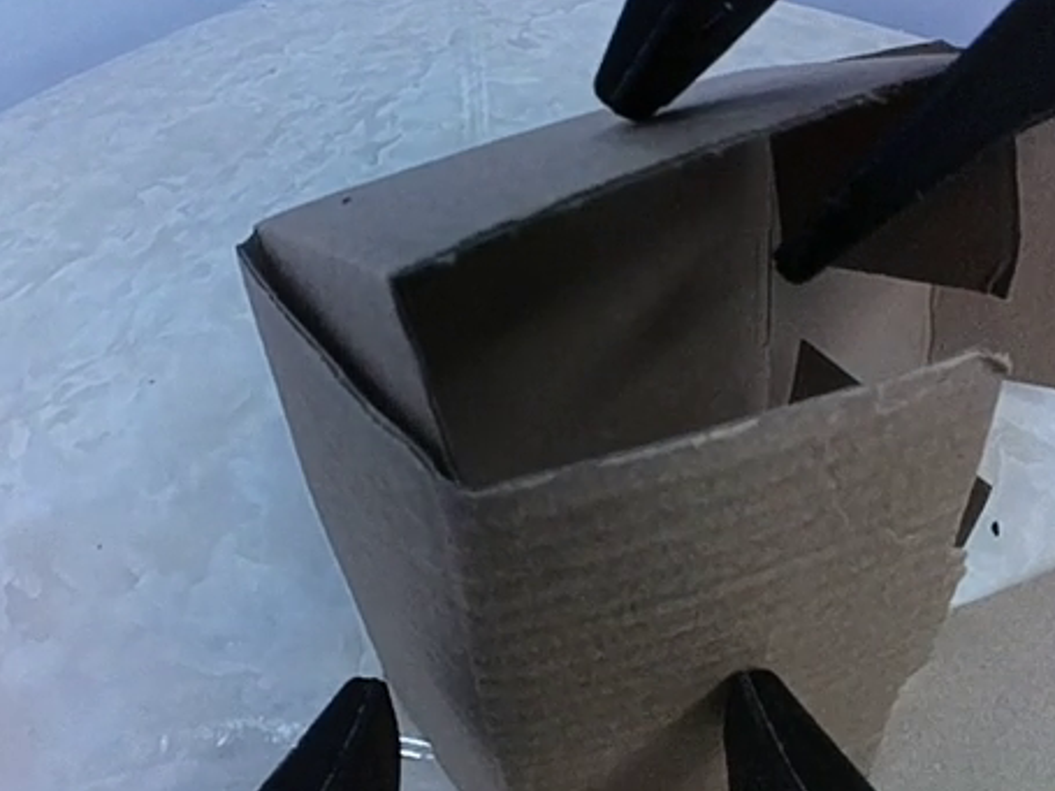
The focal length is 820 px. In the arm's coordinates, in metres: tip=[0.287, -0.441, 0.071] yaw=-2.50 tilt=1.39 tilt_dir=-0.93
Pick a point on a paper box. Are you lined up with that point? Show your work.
Paper box: pixel (585, 513)
Where the gripper would land, going straight down: (559, 710)
Gap right in the picture ~ 0.003 m
Gap up in the picture ~ 0.002 m
Picture right, in the arm's axes = (cos(yaw), sin(yaw)) = (cos(-2.50), sin(-2.50)) = (-0.801, -0.598)
Picture up, in the arm's axes = (-sin(yaw), cos(yaw)) = (0.598, -0.801)
Move = gap right * picture right + gap up * picture up = 0.003 * (-0.801, -0.598) + 0.002 * (0.598, -0.801) = (-0.001, -0.003) m
Goal = tip + move = (0.287, -0.441) + (-0.001, -0.003) = (0.286, -0.444) m
Length of the move = sqrt((-0.001)**2 + (-0.003)**2) = 0.003 m
Lined up (within 0.02 m)? 0.003 < 0.02, so yes
